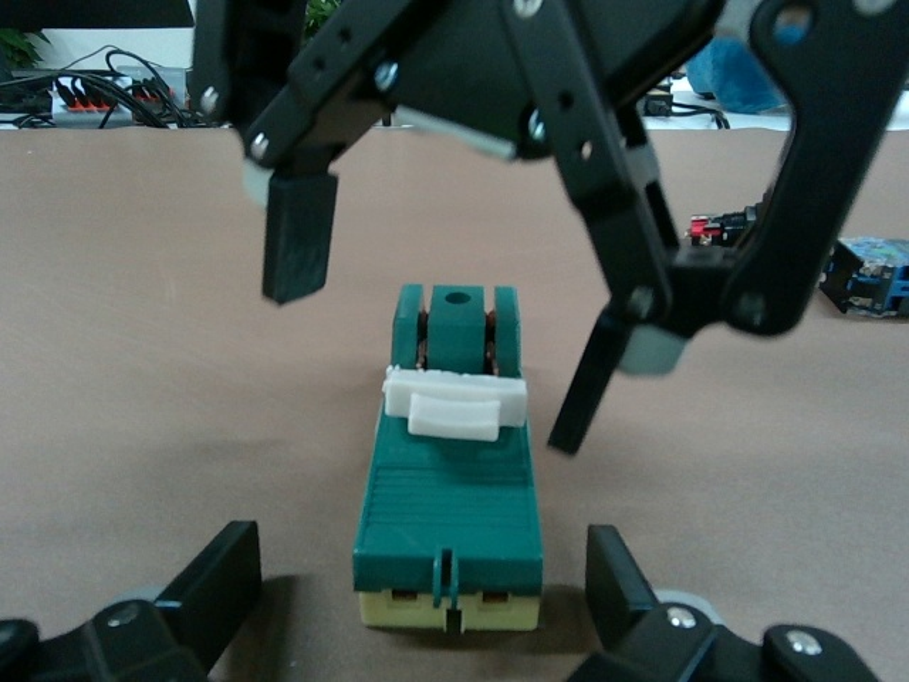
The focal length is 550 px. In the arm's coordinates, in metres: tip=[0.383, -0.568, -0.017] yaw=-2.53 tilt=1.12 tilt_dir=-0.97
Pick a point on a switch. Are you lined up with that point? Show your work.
Switch: pixel (452, 490)
Where the gripper would land, going straight down: (424, 555)
Gap right in the picture ≈ 0.008 m
Gap up in the picture ≈ -0.008 m (measured parallel to the ground, though from here the point appears above the landing spot)
Picture right, in the arm's axes = (cos(yaw), sin(yaw)) = (cos(-2.53), sin(-2.53)) = (-0.819, -0.574)
Picture up, in the arm's axes = (-sin(yaw), cos(yaw)) = (0.574, -0.819)
Move = gap right · picture right + gap up · picture up = 0.008 · (-0.819, -0.574) + (-0.008) · (0.574, -0.819) = (-0.011, 0.002) m
Target = tip + move = (0.383, -0.568) + (-0.011, 0.002) = (0.372, -0.566) m
Distance to move = √((-0.011)² + 0.002²) = 0.011 m
Lined up (within 0.02 m)? 0.011 < 0.02, so yes
